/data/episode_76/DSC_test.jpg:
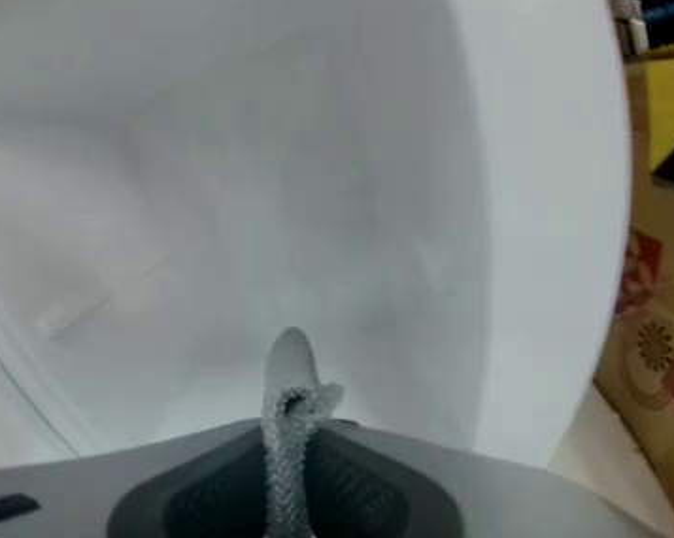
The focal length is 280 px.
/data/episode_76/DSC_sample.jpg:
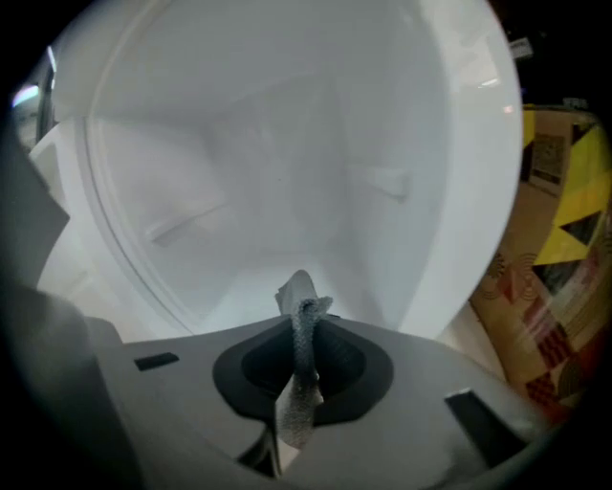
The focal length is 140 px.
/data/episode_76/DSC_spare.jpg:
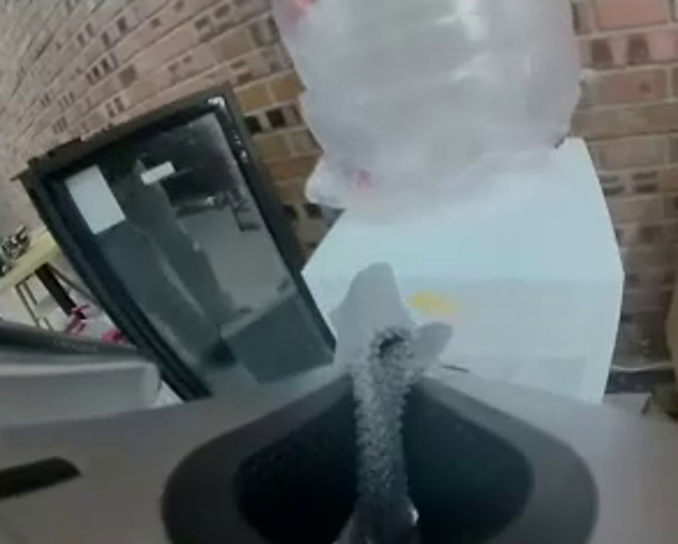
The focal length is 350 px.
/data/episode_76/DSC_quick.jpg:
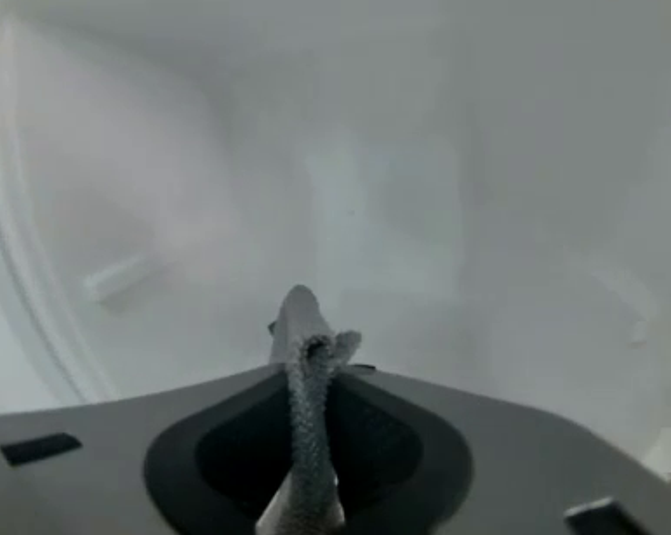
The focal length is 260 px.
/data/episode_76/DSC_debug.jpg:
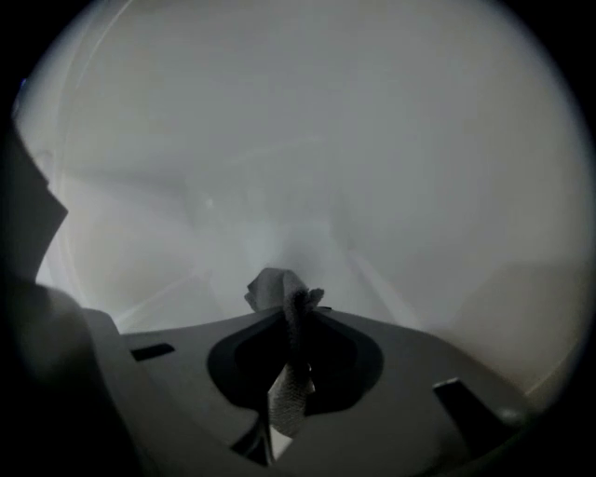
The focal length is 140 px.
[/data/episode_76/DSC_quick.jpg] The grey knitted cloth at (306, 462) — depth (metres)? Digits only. 0.094
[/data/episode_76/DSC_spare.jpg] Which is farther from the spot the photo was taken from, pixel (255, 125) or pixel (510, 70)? pixel (255, 125)
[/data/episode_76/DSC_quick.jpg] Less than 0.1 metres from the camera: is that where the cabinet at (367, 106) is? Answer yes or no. no
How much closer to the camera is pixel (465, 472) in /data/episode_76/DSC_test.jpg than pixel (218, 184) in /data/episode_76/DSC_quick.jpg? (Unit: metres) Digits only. 0.136
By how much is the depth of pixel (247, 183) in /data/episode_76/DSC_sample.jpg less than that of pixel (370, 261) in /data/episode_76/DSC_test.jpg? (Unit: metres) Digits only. 0.043
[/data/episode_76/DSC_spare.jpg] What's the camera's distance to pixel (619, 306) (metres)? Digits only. 0.206
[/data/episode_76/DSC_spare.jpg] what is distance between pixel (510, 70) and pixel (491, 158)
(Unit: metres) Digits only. 0.075
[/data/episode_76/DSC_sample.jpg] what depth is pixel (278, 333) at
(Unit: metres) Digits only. 0.074
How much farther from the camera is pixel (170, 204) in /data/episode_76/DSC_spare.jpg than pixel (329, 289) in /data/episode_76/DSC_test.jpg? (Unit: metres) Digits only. 0.327
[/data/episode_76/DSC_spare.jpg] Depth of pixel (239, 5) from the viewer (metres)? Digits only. 0.503
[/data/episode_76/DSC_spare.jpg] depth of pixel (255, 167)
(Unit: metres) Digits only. 0.596
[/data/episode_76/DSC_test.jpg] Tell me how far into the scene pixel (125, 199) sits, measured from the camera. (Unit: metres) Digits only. 0.213
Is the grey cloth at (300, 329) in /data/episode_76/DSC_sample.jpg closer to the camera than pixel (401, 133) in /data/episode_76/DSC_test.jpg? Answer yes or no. yes
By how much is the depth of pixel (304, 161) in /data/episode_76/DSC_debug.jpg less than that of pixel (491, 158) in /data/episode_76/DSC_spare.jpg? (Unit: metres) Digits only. 0.120
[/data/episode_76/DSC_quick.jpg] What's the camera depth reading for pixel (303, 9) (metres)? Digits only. 0.137
